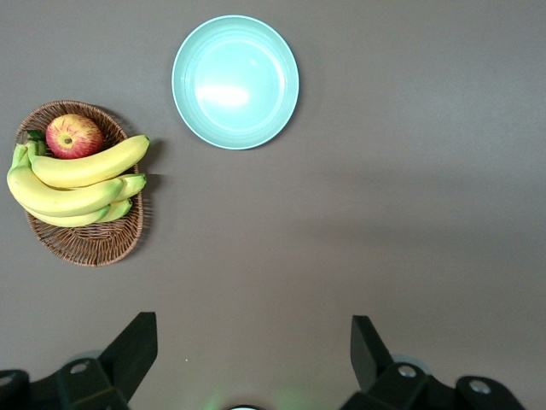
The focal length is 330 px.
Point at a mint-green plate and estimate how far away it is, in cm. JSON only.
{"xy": [236, 83], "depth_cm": 52.9}
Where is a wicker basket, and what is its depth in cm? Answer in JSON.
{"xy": [86, 248], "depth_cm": 58.7}
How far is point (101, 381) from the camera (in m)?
0.10
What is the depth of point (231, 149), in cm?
53.5
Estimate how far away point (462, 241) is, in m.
0.59
